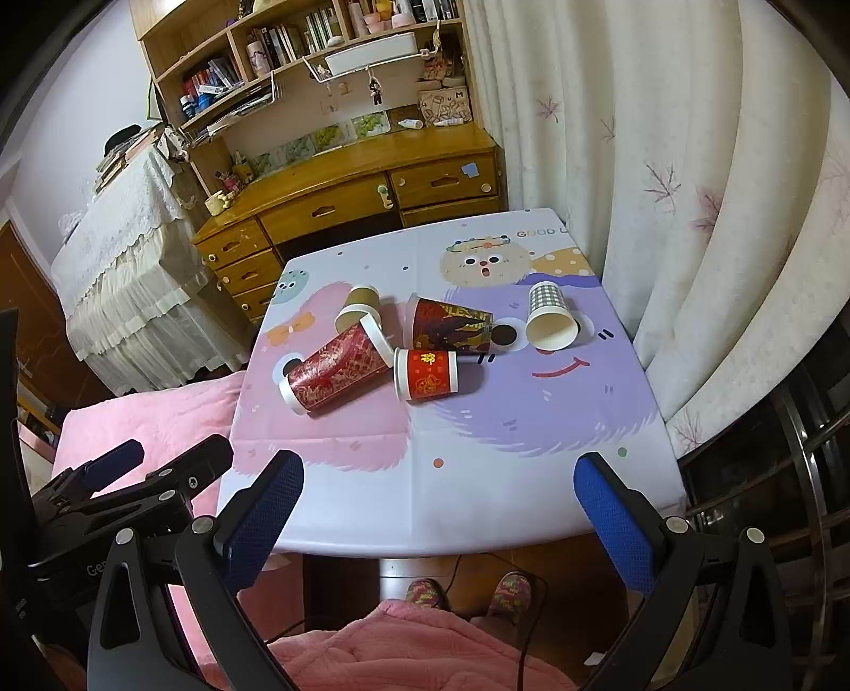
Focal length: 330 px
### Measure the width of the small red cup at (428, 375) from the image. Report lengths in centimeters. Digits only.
8.8

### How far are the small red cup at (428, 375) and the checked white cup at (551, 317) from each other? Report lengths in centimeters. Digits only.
21.9

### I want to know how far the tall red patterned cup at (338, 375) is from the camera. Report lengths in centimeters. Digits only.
46.6

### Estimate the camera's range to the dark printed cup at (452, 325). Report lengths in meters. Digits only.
0.490

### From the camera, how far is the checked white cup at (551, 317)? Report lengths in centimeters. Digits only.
49.8

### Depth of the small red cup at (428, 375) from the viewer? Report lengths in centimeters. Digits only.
45.0

